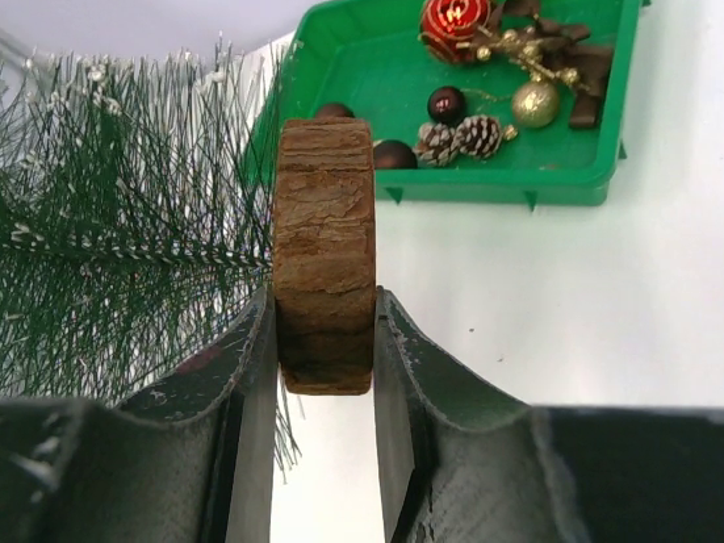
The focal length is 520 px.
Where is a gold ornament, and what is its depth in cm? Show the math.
Pixel: (535, 103)
Edge pixels: (511, 104), (559, 104)
Apparent span = 559 - 511 = 48 px
Actual span ≈ 3.7 cm
Depth = focal length · actual span / apparent span = 520 · 3.7 / 48 = 40.1 cm
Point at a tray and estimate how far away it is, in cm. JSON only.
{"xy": [358, 55], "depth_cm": 62.4}
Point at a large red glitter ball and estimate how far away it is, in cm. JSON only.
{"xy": [459, 7], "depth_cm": 46.3}
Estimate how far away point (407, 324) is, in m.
0.115
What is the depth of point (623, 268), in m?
0.353
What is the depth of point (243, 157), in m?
0.162
